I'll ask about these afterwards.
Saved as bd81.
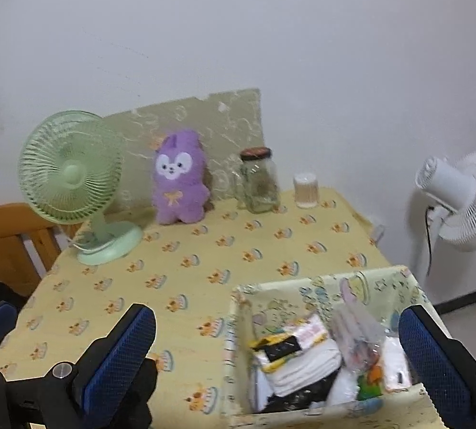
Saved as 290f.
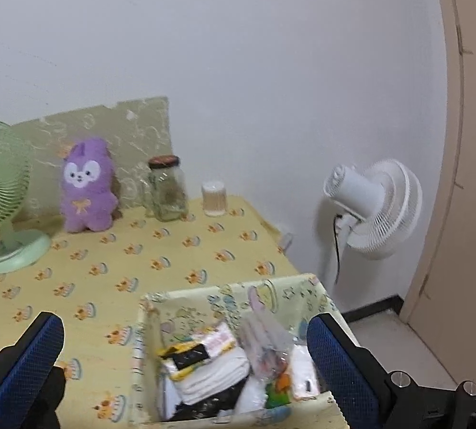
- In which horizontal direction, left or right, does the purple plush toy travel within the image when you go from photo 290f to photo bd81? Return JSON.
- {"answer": "right"}
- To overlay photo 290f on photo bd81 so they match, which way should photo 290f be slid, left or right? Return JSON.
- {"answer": "right"}
